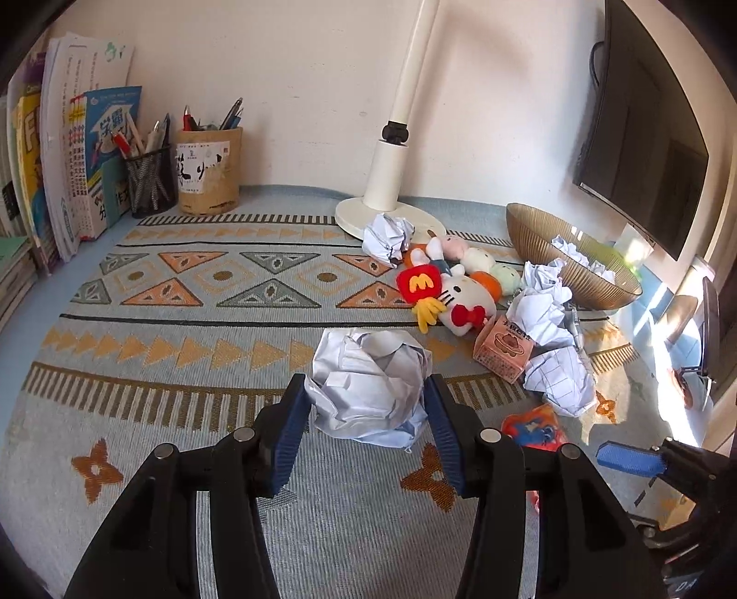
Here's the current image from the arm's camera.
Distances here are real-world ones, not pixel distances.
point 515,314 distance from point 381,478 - 17.2 cm.
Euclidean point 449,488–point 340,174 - 44.3 cm.
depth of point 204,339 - 18.0 cm.
